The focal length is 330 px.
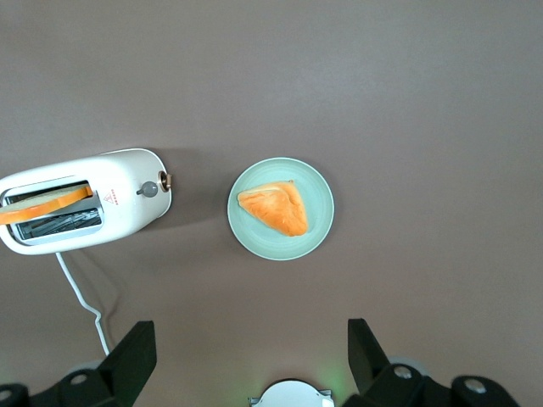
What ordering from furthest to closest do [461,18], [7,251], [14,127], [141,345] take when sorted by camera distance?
[7,251]
[14,127]
[461,18]
[141,345]

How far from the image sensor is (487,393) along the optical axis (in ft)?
0.275

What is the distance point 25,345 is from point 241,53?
30.14 inches

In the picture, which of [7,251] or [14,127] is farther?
[7,251]

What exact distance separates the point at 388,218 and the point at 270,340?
1.172ft

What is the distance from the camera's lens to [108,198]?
47.0cm

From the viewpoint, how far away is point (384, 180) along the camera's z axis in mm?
622

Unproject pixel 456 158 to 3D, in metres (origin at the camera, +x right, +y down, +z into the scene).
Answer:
(0.342, -0.085, 0.612)

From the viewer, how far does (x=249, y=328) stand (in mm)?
693

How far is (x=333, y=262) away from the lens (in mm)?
659

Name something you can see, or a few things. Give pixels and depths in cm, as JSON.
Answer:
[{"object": "toaster button", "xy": [149, 189], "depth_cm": 48.9}]

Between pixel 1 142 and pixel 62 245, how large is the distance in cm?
29.4

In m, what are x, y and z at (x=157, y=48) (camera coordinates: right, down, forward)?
(-0.209, -0.276, 0.575)

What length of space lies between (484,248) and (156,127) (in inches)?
26.88

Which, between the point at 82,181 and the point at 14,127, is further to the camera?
the point at 14,127

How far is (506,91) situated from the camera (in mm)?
585

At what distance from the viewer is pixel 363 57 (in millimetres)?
575

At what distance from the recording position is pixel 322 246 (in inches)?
25.65
